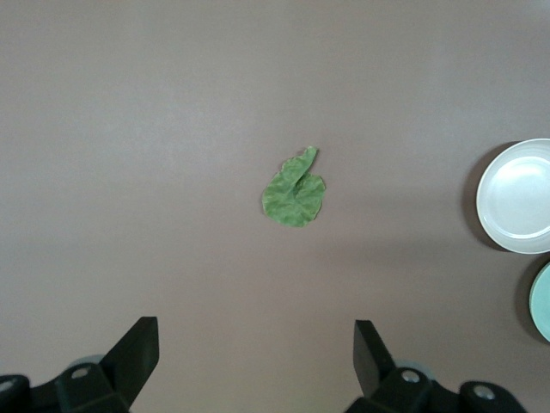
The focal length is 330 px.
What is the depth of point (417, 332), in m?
0.631
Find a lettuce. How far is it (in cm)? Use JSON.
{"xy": [294, 192], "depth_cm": 59.9}
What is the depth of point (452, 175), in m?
0.589
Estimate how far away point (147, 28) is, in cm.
57.2
